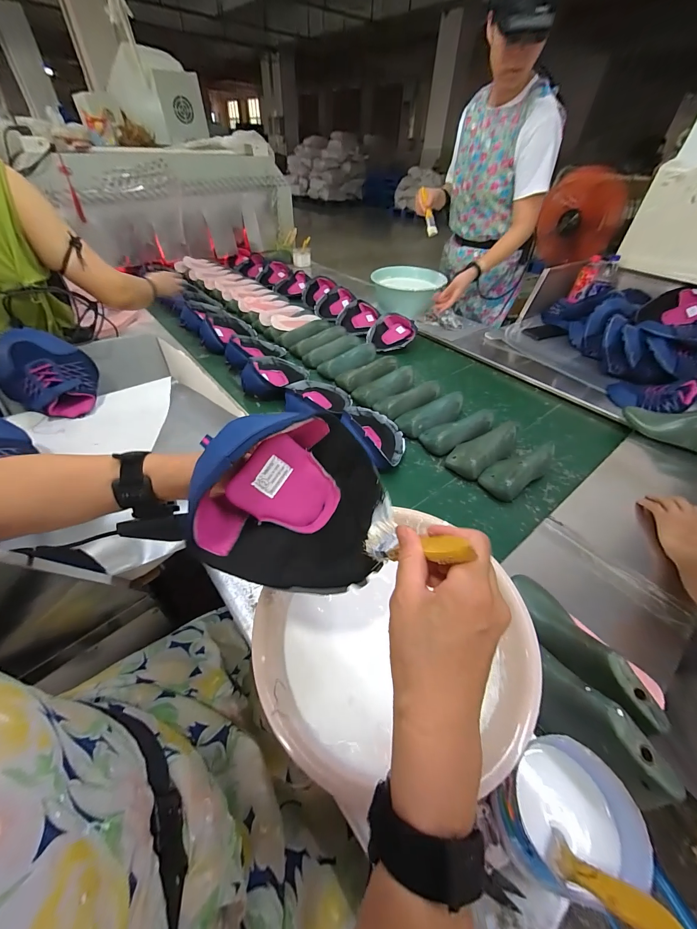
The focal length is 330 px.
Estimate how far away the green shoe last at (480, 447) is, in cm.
77.2
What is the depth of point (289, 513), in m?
0.29
